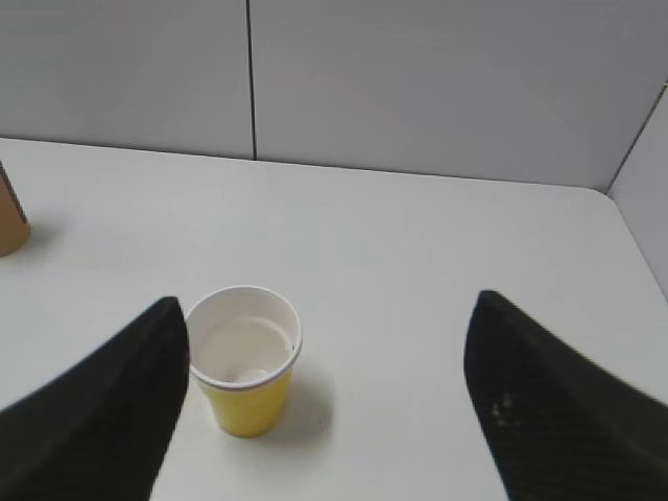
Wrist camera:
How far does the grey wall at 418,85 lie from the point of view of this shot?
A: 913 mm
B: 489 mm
B
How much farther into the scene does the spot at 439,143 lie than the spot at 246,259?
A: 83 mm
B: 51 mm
A
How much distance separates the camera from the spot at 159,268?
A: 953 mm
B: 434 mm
B
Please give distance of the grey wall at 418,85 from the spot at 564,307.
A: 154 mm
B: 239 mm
B
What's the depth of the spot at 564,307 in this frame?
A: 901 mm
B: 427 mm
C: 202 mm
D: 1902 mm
B
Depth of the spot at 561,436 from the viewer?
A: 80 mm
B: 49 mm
A
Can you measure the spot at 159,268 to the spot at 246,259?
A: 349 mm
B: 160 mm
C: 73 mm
C
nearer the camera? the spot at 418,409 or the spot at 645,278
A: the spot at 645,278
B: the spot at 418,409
B
